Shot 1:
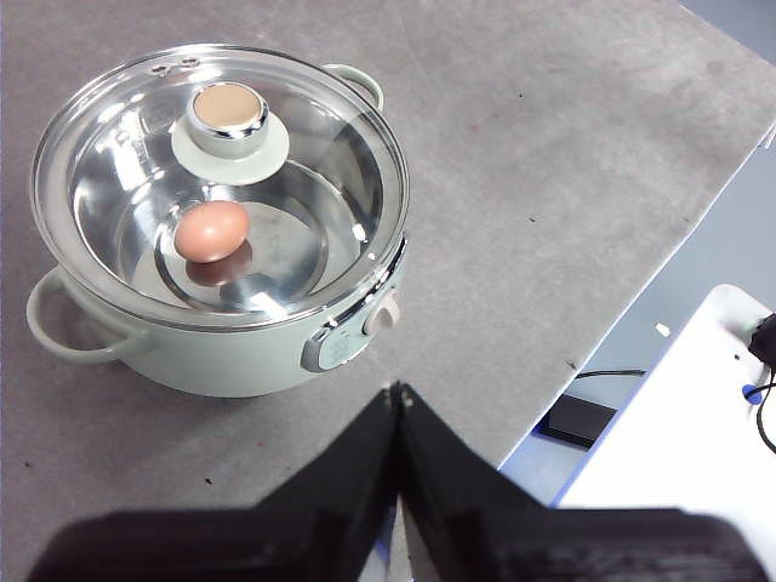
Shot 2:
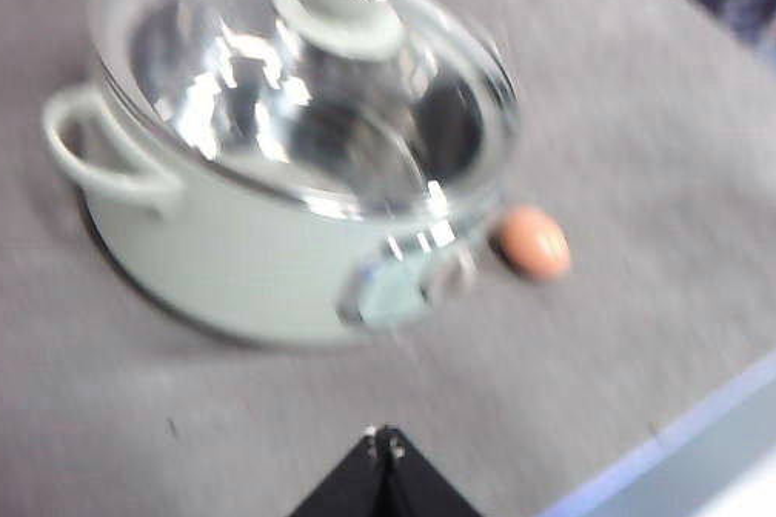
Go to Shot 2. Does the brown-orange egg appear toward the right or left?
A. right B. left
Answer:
A. right
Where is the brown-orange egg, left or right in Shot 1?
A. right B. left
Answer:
B. left
